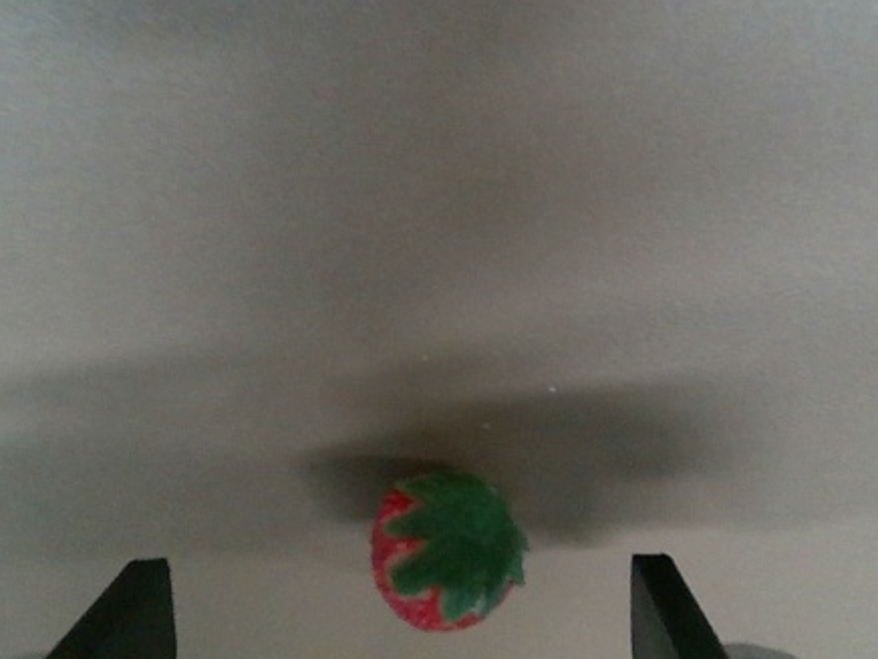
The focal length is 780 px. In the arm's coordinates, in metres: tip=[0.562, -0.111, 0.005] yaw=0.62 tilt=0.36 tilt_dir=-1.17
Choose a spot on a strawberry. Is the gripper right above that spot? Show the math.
Strawberry: pixel (452, 547)
Spot straight below the gripper: (402, 567)
Error right in the image: about 0.011 m
Error up in the image: about 0.010 m
Image right, in the arm's axes = (cos(yaw), sin(yaw)) = (cos(0.62), sin(0.62)) = (0.814, 0.581)
Image up, in the arm's axes = (-sin(yaw), cos(yaw)) = (-0.581, 0.814)
Move = error right * image right + error up * image up = 0.011 * (0.814, 0.581) + 0.010 * (-0.581, 0.814) = (0.003, 0.015) m
Goal = tip + move = (0.562, -0.111) + (0.003, 0.015) = (0.565, -0.096) m
Length of the move = sqrt(0.003^2 + 0.015^2) = 0.015 m
Lined up (within 0.02 m)? 0.015 < 0.02, so yes
